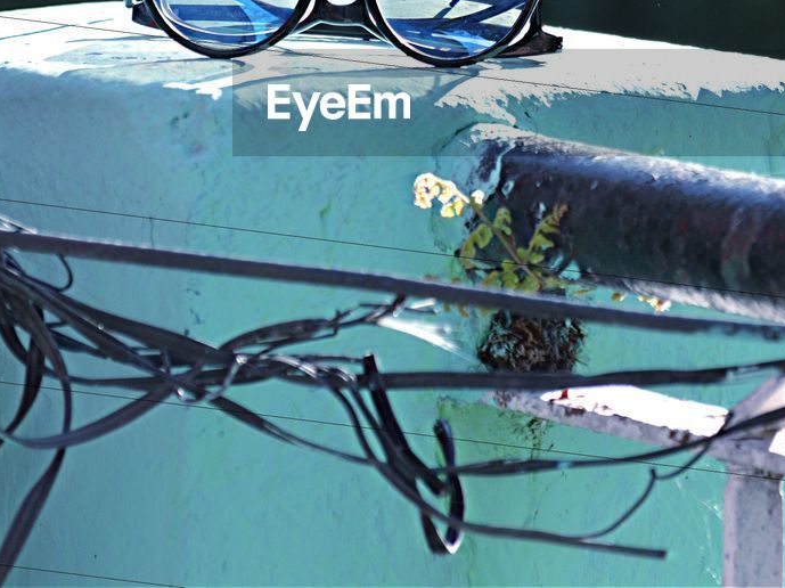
### What's the depth to the black sunglasses frame? No need to be exact. Don't use digits.
Seventy-nine centimetres.

### What's the depth to the spot at pixel (221, 7)? No need to be exact. Don't use digits.
Seventy-eight centimetres.

### What's the depth to the small plant at pixel (514, 255)? No need to be exact. Don't use digits.
Seventy-two centimetres.

### What's the depth to the spot at pixel (291, 104)? No need to be exact. Don't use digits.
Seventy-two centimetres.

### What's the depth to the spot at pixel (359, 211)? No need to be exact. Don't use digits.
Seventy-three centimetres.

